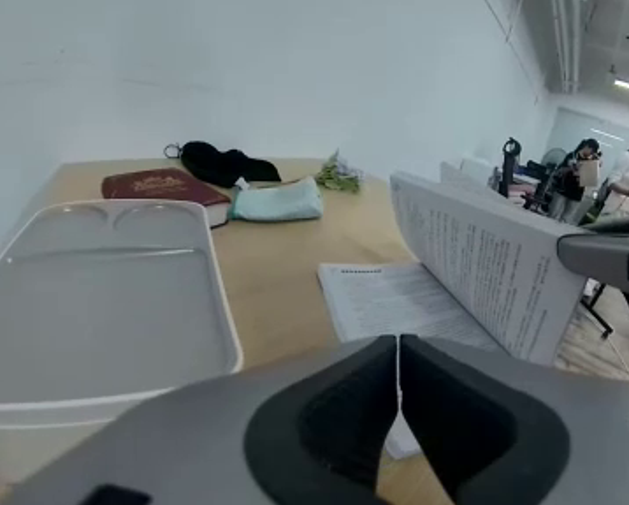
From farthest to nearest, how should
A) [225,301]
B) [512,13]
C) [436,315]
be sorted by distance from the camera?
[512,13] > [436,315] > [225,301]

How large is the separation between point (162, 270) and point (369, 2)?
1.277 metres

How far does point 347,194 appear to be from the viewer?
739 millimetres

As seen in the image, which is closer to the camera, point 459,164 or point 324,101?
point 324,101

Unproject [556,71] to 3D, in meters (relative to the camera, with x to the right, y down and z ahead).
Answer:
(4.107, -3.167, 2.676)

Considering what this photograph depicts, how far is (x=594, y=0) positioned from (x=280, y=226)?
5.079m

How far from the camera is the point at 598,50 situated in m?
2.012

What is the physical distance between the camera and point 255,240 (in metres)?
0.445

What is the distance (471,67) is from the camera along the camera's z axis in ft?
4.761

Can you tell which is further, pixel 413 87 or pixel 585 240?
pixel 413 87

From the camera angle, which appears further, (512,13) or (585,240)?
(512,13)

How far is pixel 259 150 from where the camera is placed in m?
0.968

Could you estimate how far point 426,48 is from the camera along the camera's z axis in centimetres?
113.3

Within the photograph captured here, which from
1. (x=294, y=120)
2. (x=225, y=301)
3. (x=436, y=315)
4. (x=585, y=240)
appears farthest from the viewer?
(x=294, y=120)

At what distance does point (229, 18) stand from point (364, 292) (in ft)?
2.910

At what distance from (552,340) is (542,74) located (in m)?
4.889

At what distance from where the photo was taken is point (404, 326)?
0.283 meters

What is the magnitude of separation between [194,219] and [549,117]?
5.923 meters

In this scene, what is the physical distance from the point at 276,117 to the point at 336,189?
0.414 meters

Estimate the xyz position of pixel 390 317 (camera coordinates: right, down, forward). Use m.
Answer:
(0.084, 0.077, 0.295)

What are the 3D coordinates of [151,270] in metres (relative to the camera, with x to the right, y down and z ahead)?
(-0.131, 0.017, 0.212)

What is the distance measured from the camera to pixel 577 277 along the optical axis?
0.435 feet

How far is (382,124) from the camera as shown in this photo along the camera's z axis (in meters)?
1.257
